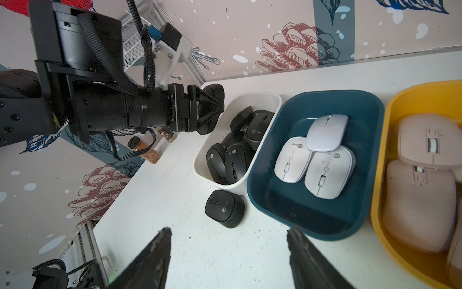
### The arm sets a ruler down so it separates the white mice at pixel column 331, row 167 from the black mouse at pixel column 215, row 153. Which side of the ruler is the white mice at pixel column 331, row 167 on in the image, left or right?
right

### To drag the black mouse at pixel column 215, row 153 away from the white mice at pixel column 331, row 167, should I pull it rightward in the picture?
no

